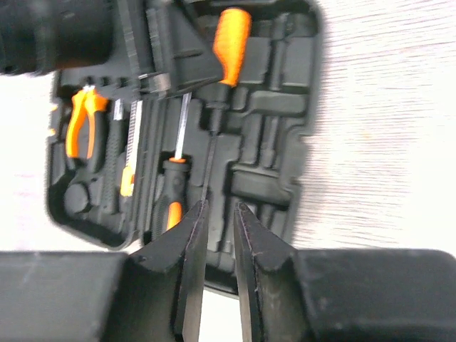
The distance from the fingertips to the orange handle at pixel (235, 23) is 17.0 cm.
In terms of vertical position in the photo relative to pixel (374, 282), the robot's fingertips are further up.
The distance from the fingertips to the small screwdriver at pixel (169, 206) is 13.0 cm.
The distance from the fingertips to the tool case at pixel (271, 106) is 11.9 cm.
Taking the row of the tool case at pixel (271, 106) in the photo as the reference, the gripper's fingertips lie below it.
